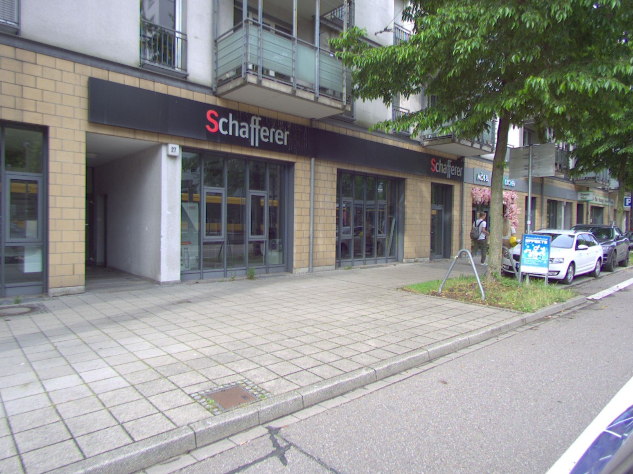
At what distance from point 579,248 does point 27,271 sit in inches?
550

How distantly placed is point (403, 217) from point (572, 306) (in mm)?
7052

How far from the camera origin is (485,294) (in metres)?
8.29

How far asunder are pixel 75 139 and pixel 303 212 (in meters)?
5.88

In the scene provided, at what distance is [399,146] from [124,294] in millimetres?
10031

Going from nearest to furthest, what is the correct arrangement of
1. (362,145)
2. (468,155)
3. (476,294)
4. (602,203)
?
(476,294) < (362,145) < (468,155) < (602,203)

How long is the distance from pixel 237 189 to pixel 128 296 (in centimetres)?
1281

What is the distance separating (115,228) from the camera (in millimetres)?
10727

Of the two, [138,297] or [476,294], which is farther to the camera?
[476,294]

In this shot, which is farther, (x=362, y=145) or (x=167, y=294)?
(x=362, y=145)

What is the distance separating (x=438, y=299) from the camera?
8.04m

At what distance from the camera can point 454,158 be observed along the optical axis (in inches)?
662

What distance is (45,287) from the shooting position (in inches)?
286

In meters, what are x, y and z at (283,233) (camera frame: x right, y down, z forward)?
(-0.93, -0.11, 11.40)

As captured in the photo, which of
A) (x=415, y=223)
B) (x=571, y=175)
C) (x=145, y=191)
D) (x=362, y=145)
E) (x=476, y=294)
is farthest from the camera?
(x=571, y=175)

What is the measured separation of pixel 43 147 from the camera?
7186 mm

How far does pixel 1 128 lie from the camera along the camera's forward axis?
22.2 ft

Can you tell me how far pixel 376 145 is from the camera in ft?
43.0

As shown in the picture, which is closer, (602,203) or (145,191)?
(145,191)

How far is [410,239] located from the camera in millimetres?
14954

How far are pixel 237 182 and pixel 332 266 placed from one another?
933 centimetres

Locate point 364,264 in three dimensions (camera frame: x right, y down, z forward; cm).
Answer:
(156, 88, 1355)

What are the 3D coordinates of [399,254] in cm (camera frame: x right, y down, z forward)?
(303, 60, 1506)
